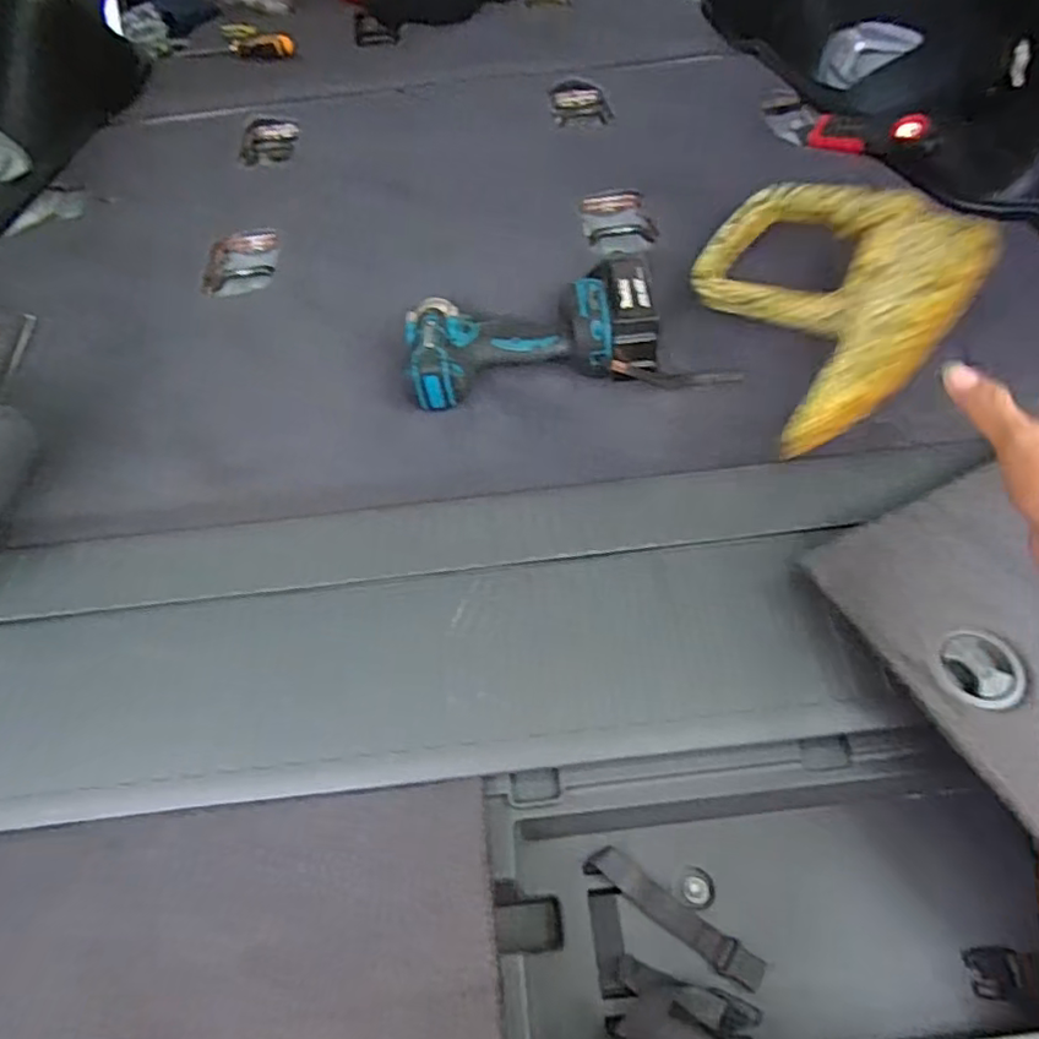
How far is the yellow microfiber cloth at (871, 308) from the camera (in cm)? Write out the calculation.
Opposite edges: (994, 223), (782, 457)
True size across the line of sight ≈ 29.8 cm
Size in the image = √((994 - 782)² + (457 - 223)²) = 316 px
Focal length ≈ 710 px
Distance from the camera = focal length × true size / size in the image = 710 × 29.8 / 316 = 67.0 cm
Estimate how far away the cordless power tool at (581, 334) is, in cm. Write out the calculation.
Opposite edges: (406, 355), (655, 310)
True size across the line of sight ≈ 25.0 cm
Size in the image = √((655 - 406)² + (355 - 310)²) = 253 px
Distance from the camera = focal length × true size / size in the image = 710 × 25.0 / 253 = 70.2 cm
